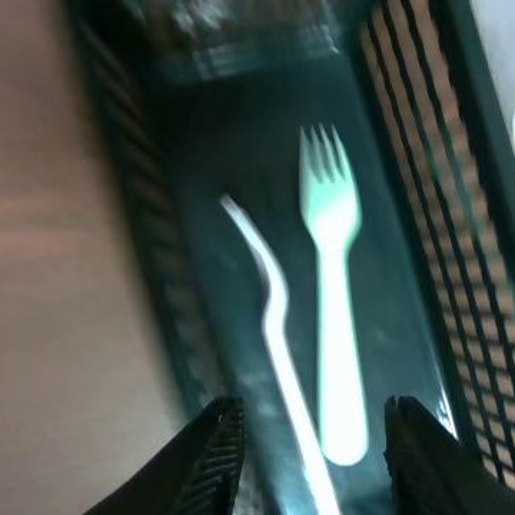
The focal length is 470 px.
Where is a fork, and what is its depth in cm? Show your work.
Position in the image: (329, 205)
Opposite edges: (327, 137), (340, 466)
Span in pixels = sqrt((340 - 327)^2 + (466 - 137)^2) = 329 px
True span ≈ 16.2 cm
Distance from the camera = focal length * true span / span in pixels = 470 * 16.2 / 329 = 23.1 cm
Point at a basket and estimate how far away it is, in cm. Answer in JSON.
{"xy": [215, 73], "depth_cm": 22.2}
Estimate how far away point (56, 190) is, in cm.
21.4
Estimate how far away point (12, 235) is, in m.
0.21
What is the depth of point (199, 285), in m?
0.22
